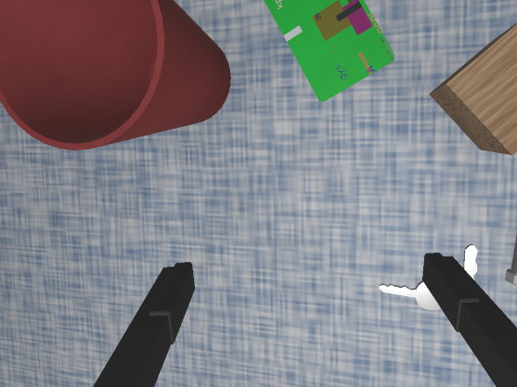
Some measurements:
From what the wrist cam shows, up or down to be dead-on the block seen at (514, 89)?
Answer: up
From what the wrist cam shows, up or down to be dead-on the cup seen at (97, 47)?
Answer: up
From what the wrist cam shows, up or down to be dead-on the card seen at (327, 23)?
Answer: up
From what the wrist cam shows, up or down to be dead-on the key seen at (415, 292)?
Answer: down
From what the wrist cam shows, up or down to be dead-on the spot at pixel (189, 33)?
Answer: up
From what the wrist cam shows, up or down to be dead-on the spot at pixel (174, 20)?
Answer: up
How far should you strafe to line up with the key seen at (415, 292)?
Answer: 72 mm to the right
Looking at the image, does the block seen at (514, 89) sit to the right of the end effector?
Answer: yes
